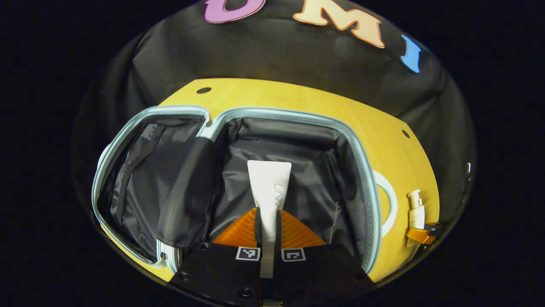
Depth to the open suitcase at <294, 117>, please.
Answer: 202 mm
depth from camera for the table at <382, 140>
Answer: 318 mm
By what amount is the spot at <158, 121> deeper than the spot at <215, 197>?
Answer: 33 mm
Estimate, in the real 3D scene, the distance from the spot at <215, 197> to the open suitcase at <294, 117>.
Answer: 178 mm
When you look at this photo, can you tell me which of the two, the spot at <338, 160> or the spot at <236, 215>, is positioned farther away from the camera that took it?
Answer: the spot at <338, 160>
